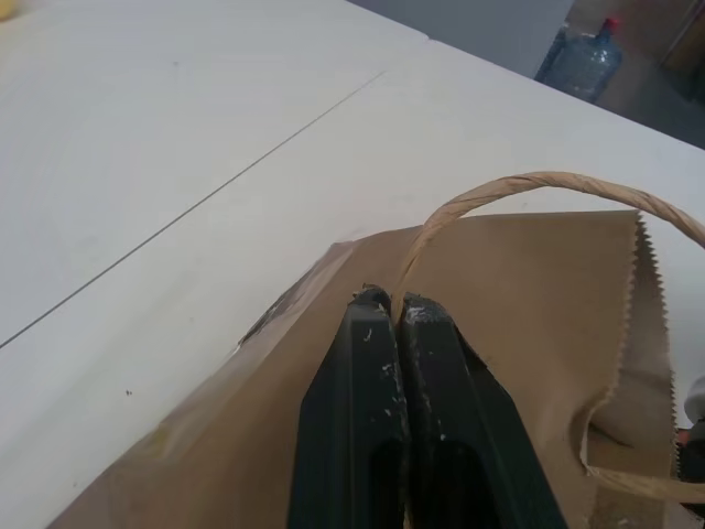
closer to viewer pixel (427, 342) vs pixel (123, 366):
Pixel (427, 342)
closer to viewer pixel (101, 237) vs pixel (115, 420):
Pixel (115, 420)
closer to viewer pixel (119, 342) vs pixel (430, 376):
Pixel (430, 376)
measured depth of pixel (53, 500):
17.4 centimeters
